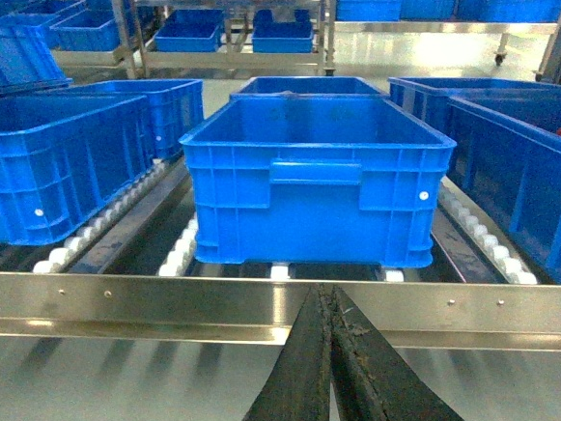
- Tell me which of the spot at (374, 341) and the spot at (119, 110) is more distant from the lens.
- The spot at (119, 110).
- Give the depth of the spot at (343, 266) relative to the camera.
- Approximately 0.533 m.
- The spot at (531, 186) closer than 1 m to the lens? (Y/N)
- Y.
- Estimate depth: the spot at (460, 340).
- Approximately 0.476 m.
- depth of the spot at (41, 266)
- Approximately 0.520 m.
